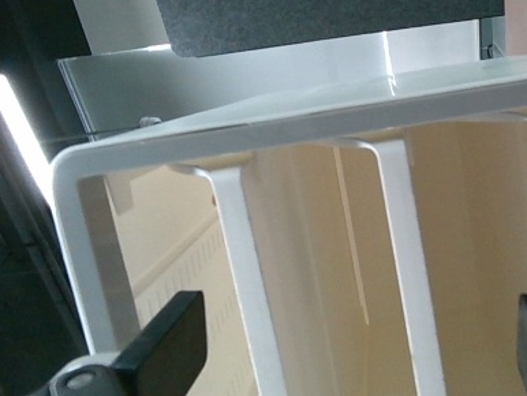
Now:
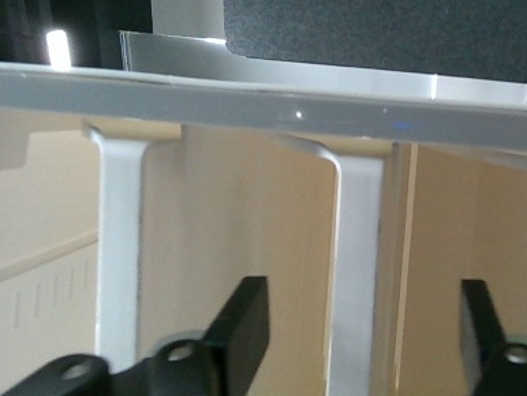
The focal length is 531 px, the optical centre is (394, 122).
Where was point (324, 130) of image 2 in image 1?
[358, 129]
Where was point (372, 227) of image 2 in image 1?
[407, 185]
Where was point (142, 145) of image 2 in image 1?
[236, 169]
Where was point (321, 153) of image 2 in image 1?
[359, 144]
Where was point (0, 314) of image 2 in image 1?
[147, 315]
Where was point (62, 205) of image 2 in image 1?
[158, 229]
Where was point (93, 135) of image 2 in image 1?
[197, 171]
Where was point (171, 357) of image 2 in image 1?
on the gripper
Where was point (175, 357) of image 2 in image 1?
on the gripper
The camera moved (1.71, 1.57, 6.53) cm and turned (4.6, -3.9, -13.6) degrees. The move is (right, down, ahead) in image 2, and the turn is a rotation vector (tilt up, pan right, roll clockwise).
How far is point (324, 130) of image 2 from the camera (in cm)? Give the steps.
Same point in image 1: (358, 129)
Lens distortion: small
Without the rotation = (358, 129) rotated by (-4.6, 3.9, 13.6) degrees = (388, 167)
Shift in x = 388 − 324 = 64 px
Pixels from centre = 388 − 394 = -6 px
Depth = (focal length × move right − pixels from centre × move ahead) / shift = (531 × 1.71 − (-6) × 6.53) / 64 = (908.01 − (-39.18)) / 64 = 947.19 / 64 = 14.8 cm
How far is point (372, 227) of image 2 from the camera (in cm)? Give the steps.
Same point in image 1: (407, 185)
Lens distortion: small
Without the rotation = (407, 185) rotated by (-4.6, 3.9, 13.6) degrees = (423, 234)
Shift in x = 423 − 372 = 51 px
Pixels from centre = 423 − 394 = 29 px
Depth = (focal length × move right − pixels from centre × move ahead) / shift = (531 × 1.71 − 29 × 6.53) / 51 = (908.01 − 189.37) / 51 = 718.64 / 51 = 14.1 cm
